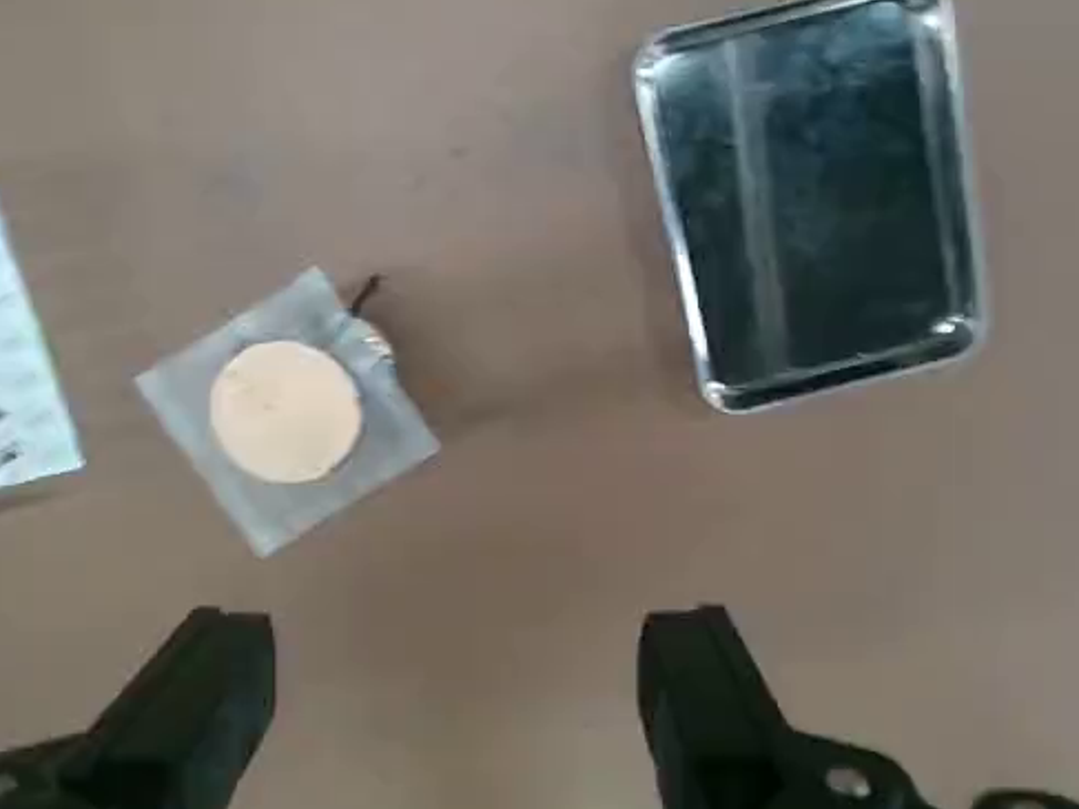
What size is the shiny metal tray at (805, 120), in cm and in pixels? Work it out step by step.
True size: about 26.0 cm
Edges: (782, 4), (864, 377)
Size in the image = sqrt((864 - 782)^2 + (377 - 4)^2) = 382 px
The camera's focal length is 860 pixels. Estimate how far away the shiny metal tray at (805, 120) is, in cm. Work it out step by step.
Depth = focal length * true size / size in the image = 860 * 26.0 / 382 = 58.5 cm
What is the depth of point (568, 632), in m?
0.66
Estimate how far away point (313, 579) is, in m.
0.64
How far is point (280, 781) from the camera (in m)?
0.68
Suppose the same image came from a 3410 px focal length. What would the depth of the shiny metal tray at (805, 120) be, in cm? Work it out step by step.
Depth = focal length * true size / size in the image = 3410 * 26.0 / 382 = 232.1 cm
